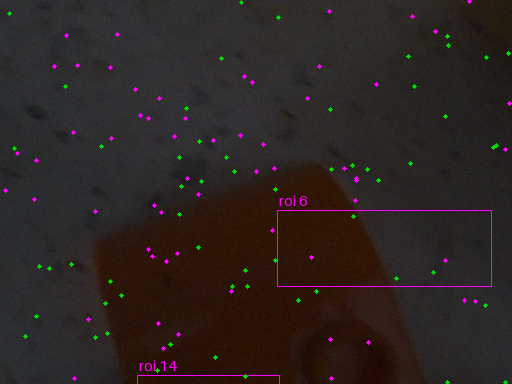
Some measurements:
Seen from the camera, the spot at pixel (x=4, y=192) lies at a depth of 94 millimetres.
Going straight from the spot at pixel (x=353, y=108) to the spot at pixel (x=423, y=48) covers 13 millimetres.
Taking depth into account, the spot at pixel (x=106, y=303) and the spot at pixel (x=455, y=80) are 58 millimetres apart.
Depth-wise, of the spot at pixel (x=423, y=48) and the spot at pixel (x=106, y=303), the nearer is the spot at pixel (x=106, y=303).
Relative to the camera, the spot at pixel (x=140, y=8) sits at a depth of 98 millimetres.
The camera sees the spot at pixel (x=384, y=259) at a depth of 99 millimetres.
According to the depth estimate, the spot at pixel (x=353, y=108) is 100 millimetres from the camera.
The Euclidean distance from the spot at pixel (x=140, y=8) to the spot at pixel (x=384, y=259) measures 49 millimetres.
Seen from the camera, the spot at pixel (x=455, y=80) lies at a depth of 102 millimetres.
